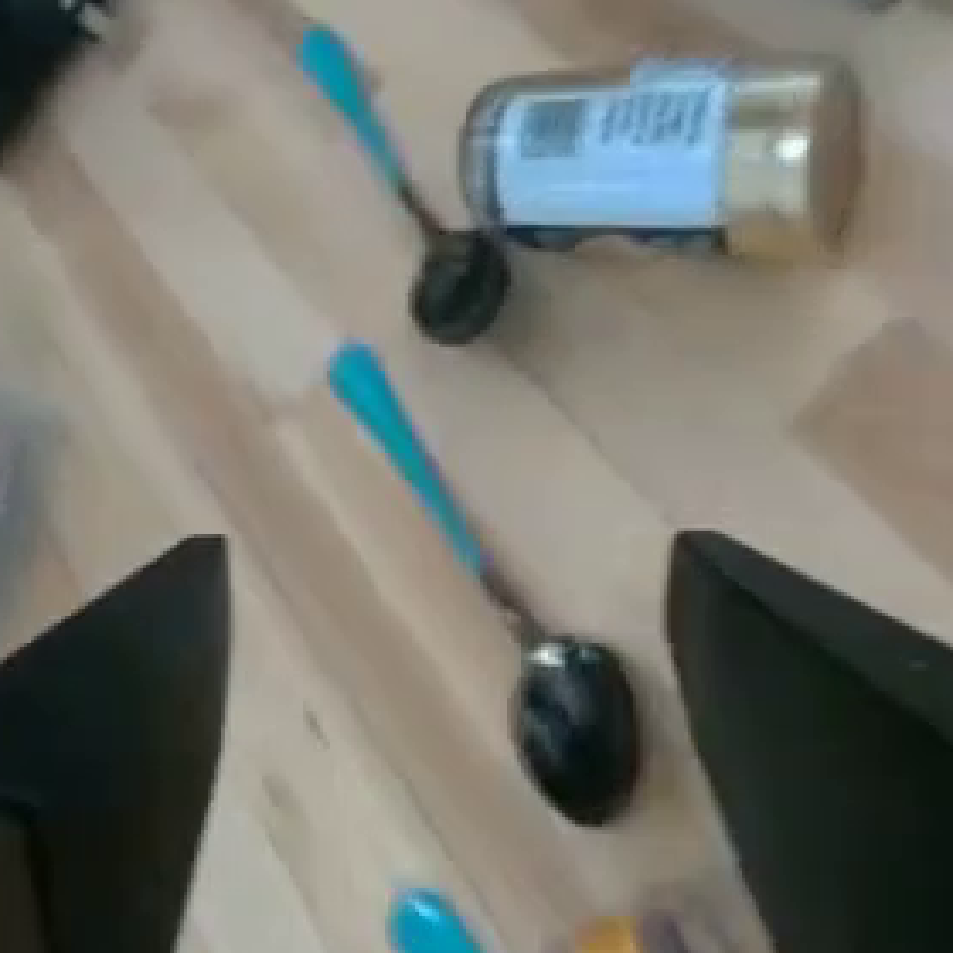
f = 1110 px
Question: How long does the small jar at (x=685, y=158) measure from end to end in mm? Tell me briefly.
Answer: Best guess, 117 mm.

Question: how wide the small jar at (x=685, y=158) is in mm? Tell me briefly.
Answer: Somewhere near 53 mm.

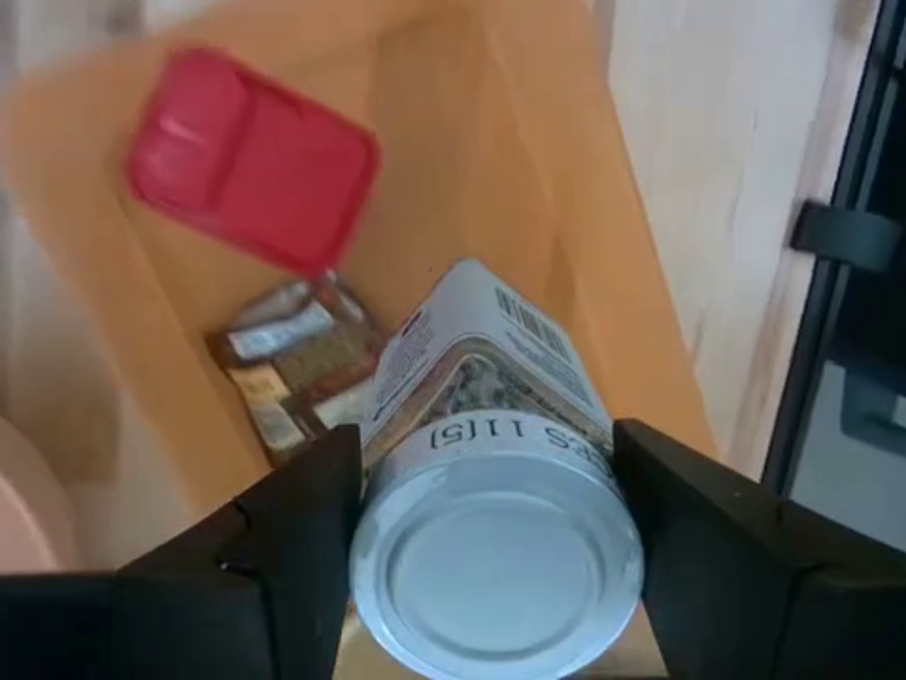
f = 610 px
Question: how wide the red lid is in mm? Tell me briefly.
Answer: Somewhere near 64 mm.

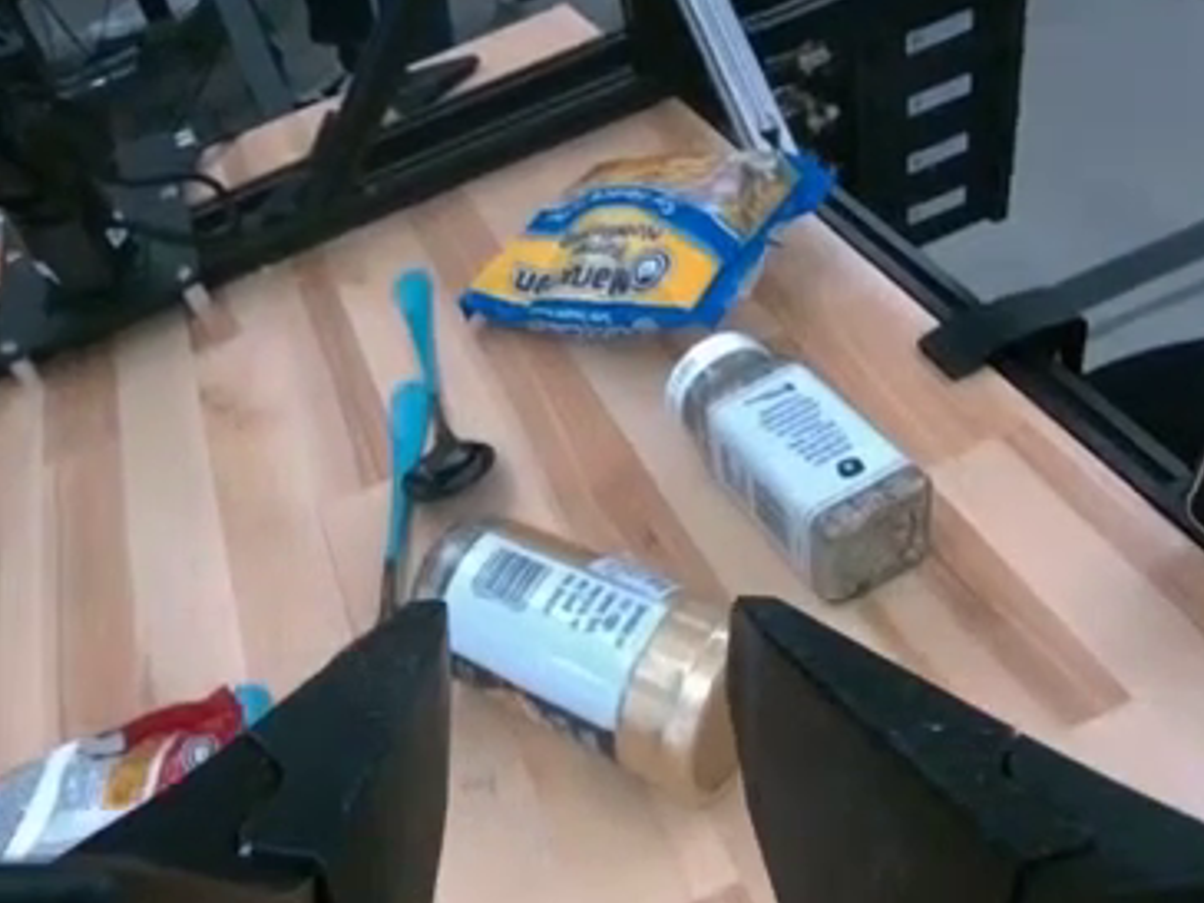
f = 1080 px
Question: how wide the spice bottle at (x=818, y=474) is in mm? Tell me briefly.
Answer: Somewhere near 51 mm.

